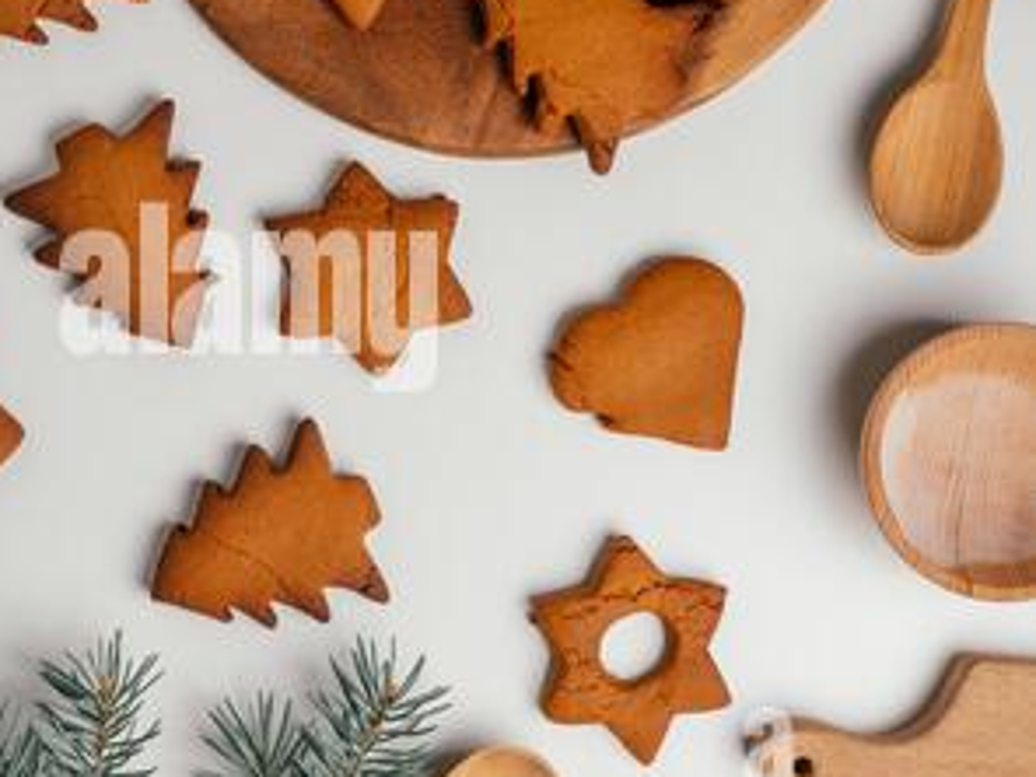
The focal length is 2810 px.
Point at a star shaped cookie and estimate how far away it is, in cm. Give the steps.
Location: (600, 617)
Endpoints: (610, 544), (652, 761)
Size in pixels = sqrt((652 - 610)^2 + (761 - 544)^2) = 221 px
Real size: about 7.3 cm
Distance = focal length * real size / size in pixels = 2810 * 7.3 / 221 = 92.8 cm
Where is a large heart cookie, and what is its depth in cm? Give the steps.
Location: (659, 358)
Endpoints: (568, 407), (743, 302)
Size in pixels = sqrt((743 - 568)^2 + (407 - 302)^2) = 204 px
Real size: about 6.6 cm
Distance = focal length * real size / size in pixels = 2810 * 6.6 / 204 = 90.9 cm
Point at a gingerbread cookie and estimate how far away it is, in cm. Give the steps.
Location: (127, 225)
Endpoints: (85, 127), (176, 344)
Size in pixels = sqrt((176 - 85)^2 + (344 - 127)^2) = 235 px
Real size: about 7.7 cm
Distance = focal length * real size / size in pixels = 2810 * 7.7 / 235 = 92.1 cm
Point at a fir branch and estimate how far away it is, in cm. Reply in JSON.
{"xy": [327, 750], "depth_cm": 91.0}
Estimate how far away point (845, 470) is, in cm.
92.6
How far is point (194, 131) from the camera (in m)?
0.919
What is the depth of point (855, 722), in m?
0.936
